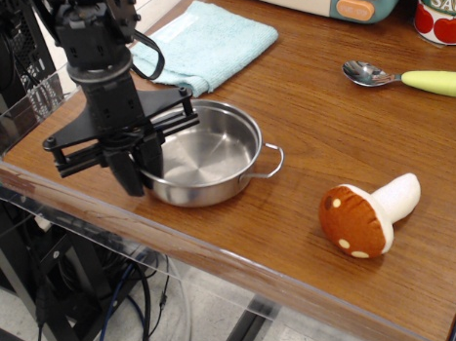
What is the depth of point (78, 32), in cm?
34.3
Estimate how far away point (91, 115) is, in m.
0.40
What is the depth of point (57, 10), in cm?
35.9
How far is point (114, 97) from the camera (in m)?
0.38
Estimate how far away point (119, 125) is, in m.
0.39
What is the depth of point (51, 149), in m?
0.38
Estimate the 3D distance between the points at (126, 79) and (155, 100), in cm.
3.9
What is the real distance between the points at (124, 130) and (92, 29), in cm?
7.7
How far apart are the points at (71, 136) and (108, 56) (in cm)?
6.9
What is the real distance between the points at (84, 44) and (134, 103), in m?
0.05
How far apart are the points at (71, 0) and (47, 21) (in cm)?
2.5
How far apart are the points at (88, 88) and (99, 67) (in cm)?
1.5
